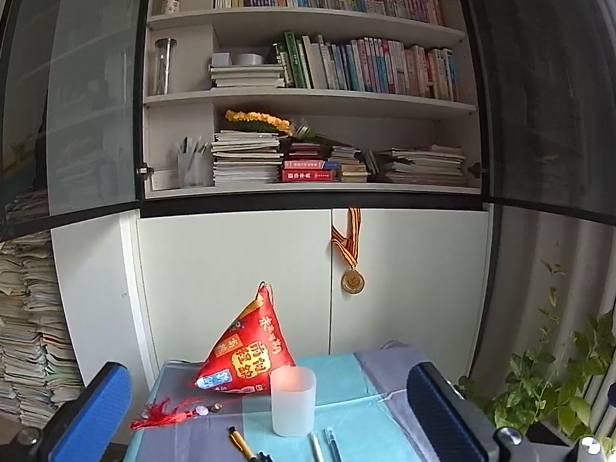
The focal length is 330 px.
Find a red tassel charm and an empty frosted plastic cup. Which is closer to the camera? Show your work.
Red tassel charm: at (170, 414), depth ~ 51.4 cm
Empty frosted plastic cup: at (293, 401), depth ~ 45.1 cm
Comparison: 45.1 < 51.4
Closer to the camera: empty frosted plastic cup
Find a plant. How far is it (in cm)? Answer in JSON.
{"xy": [547, 377], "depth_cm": 55.1}
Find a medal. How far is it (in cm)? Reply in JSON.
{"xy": [350, 280], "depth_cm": 88.2}
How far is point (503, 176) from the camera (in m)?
0.797
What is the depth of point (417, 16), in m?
0.827
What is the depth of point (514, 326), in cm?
83.2
